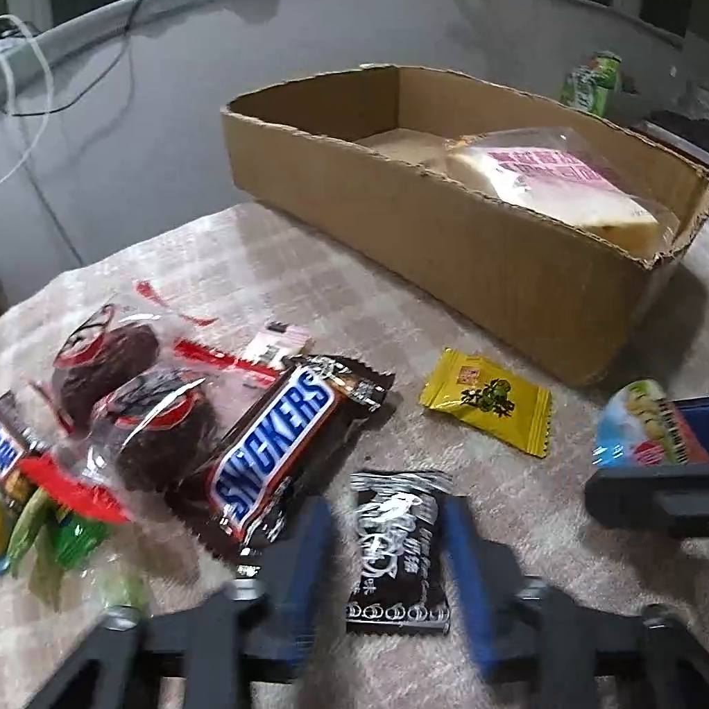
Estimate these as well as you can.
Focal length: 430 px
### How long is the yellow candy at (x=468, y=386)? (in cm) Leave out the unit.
4.5

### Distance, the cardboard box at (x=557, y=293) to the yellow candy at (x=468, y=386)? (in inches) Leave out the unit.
1.7

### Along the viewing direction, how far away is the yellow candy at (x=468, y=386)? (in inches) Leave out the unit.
5.5

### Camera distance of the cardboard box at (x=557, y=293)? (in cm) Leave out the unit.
12.4

